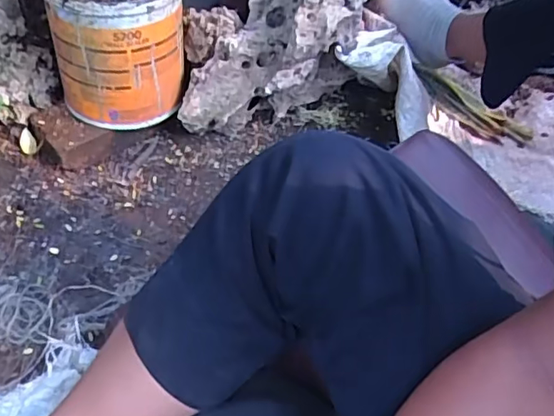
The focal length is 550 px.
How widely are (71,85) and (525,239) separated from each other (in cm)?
61.6

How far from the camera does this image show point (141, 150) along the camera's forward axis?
0.817 m

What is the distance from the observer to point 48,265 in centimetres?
67.4

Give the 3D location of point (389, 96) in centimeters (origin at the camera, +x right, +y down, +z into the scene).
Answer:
(18.6, -18.4, 90.8)

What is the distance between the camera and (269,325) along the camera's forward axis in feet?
1.468

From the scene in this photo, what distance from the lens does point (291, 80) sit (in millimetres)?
771

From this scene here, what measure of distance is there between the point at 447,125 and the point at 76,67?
558 mm

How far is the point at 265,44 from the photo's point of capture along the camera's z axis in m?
0.760

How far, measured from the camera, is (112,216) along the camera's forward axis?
73.9cm

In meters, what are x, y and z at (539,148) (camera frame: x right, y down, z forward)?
(0.400, -0.091, 0.843)

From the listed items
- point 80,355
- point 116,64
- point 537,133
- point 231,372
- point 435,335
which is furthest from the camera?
point 537,133

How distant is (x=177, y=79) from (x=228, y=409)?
0.477 metres

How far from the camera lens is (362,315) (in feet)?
1.315

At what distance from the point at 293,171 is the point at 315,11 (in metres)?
0.353

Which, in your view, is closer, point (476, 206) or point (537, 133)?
point (476, 206)

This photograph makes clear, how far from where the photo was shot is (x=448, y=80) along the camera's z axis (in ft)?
3.103

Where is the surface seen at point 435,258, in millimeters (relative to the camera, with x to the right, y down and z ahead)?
(118, 37, 417)

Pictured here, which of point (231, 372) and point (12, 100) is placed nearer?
point (231, 372)

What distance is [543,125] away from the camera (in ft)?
2.871

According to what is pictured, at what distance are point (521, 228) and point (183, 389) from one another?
0.445 meters

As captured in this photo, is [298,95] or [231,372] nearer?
[231,372]

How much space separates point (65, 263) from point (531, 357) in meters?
0.532

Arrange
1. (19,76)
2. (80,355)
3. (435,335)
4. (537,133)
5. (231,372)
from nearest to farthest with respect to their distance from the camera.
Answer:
1. (435,335)
2. (231,372)
3. (80,355)
4. (19,76)
5. (537,133)
